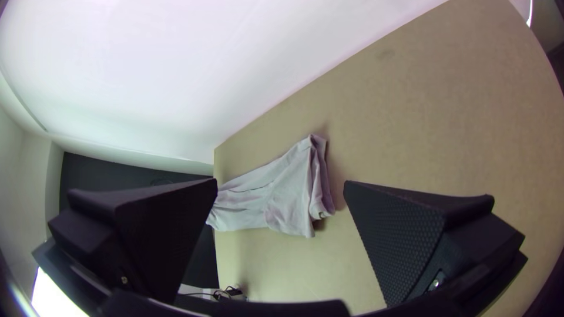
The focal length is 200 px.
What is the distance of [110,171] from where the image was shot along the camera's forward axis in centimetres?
135.7

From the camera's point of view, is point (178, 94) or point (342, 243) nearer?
point (342, 243)

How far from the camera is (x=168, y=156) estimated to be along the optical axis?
1.20 metres

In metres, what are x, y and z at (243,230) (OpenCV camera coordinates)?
(-0.131, 0.339, 0.644)

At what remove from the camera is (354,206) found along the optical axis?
94mm

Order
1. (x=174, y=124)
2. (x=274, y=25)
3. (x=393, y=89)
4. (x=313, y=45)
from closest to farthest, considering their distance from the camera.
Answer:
(x=393, y=89), (x=274, y=25), (x=313, y=45), (x=174, y=124)

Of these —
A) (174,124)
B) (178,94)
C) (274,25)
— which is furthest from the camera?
(174,124)

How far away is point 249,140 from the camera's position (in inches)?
27.72

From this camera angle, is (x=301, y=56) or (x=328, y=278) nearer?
(x=328, y=278)

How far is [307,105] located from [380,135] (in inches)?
8.41

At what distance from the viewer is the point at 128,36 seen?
314mm

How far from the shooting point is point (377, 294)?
0.24 metres

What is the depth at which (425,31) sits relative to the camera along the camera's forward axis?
0.835 feet

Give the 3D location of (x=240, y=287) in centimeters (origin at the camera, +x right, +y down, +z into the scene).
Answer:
(-15.7, 60.0, 60.5)

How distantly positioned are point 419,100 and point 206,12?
1.327 ft

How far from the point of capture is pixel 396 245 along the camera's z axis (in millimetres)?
58

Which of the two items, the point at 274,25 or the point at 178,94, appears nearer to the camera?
the point at 274,25

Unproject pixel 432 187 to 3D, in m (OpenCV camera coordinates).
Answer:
(0.223, 0.079, 0.229)

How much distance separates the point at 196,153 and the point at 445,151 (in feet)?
3.85

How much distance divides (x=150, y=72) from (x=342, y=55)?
0.49 meters

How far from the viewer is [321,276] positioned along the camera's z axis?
35.1 centimetres

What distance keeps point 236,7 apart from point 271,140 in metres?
0.38

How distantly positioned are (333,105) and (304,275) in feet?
1.31
